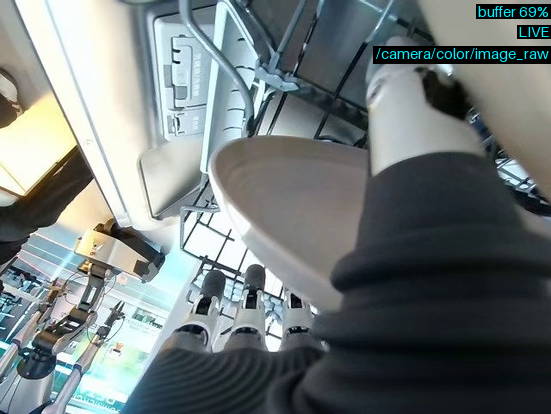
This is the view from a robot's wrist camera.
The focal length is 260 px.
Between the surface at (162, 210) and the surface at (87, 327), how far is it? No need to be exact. The real-world distance between the surface at (87, 327) and the surface at (162, 210) is approximately 1.75 m.
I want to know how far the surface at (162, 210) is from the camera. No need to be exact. From the lens, the surface at (162, 210) is about 0.39 m away.
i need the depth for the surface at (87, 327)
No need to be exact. The distance between the lens and the surface at (87, 327) is 1.65 m.
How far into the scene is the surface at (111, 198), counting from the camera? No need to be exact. The distance between the lens and the surface at (111, 198) is 0.32 m.
